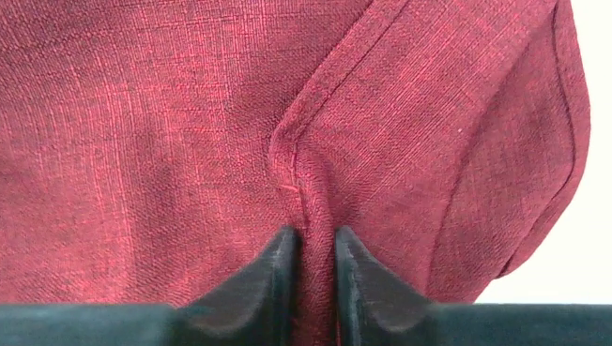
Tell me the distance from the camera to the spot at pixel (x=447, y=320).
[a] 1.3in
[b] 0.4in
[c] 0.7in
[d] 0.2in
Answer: [a]
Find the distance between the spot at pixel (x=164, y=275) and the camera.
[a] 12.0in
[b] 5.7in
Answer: [b]
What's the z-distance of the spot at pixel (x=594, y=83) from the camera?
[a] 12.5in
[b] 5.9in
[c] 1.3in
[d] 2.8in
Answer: [b]
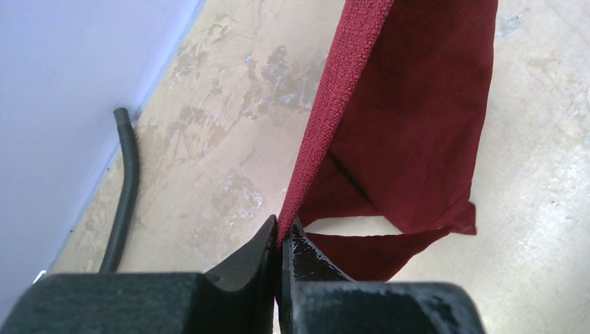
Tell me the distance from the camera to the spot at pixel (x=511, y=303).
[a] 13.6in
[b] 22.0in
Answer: [a]
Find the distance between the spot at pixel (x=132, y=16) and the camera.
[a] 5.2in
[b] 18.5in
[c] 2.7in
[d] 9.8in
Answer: [b]
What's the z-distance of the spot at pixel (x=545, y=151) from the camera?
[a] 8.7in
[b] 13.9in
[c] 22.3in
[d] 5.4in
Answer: [b]
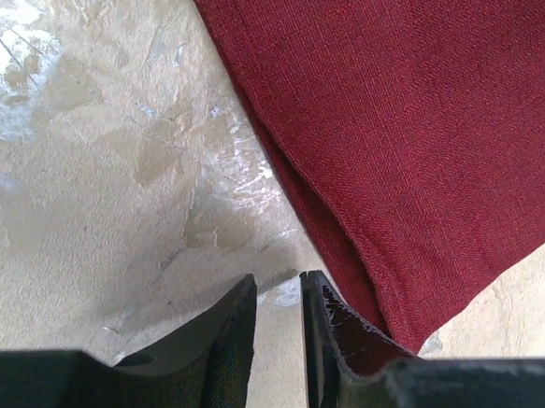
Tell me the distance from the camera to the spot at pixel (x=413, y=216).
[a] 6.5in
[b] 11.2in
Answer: [a]
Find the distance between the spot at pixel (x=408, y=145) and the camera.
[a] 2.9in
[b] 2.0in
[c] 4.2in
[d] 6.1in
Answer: [d]
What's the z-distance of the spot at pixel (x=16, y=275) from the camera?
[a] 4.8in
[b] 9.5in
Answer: [a]
